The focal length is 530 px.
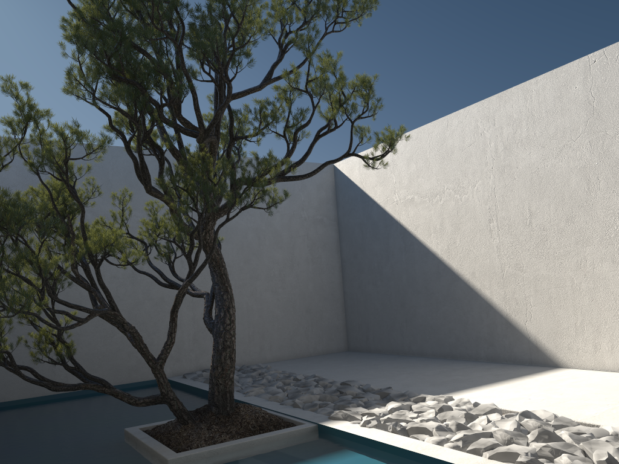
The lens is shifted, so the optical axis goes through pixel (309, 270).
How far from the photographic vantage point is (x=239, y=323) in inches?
271

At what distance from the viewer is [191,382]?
579 cm

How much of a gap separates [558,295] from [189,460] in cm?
366

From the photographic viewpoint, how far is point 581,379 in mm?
4335

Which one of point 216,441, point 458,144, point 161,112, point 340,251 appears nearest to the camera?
point 161,112

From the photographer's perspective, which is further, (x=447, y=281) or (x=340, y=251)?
(x=340, y=251)

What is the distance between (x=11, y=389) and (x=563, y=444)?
204 inches

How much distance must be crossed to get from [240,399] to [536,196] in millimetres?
3361

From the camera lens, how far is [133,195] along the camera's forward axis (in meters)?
6.30

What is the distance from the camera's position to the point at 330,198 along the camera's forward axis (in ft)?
25.7

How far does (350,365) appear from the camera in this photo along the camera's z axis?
6178mm

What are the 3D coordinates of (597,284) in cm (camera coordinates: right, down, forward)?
(251, 12, 467)

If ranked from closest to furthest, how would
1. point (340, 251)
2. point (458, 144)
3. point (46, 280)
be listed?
1. point (46, 280)
2. point (458, 144)
3. point (340, 251)

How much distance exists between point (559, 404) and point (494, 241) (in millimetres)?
2346

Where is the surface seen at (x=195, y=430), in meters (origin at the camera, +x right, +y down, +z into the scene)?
(-0.73, 1.02, 3.40)

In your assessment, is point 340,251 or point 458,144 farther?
point 340,251

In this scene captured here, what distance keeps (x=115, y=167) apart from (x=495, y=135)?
424 centimetres

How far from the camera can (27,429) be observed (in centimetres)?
424

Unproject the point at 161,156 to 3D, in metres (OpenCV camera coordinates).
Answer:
(-0.94, -0.72, 3.38)

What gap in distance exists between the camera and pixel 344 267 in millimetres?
7764

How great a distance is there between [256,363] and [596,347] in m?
3.99

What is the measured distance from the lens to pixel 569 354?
491 cm

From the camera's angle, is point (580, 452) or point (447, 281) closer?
point (580, 452)
